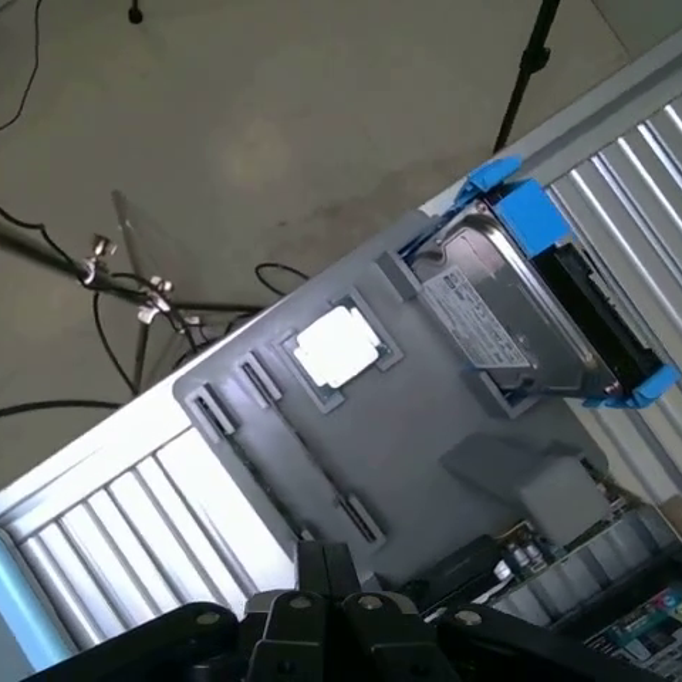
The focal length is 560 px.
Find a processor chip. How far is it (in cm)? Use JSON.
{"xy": [337, 345], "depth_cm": 35.6}
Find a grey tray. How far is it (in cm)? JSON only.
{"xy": [418, 455], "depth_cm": 36.6}
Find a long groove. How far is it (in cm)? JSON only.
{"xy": [310, 455], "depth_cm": 36.1}
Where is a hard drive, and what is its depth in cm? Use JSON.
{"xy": [519, 304], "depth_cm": 24.2}
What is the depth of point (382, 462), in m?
0.36
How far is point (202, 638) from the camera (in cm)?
9.8
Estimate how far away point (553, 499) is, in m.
0.23
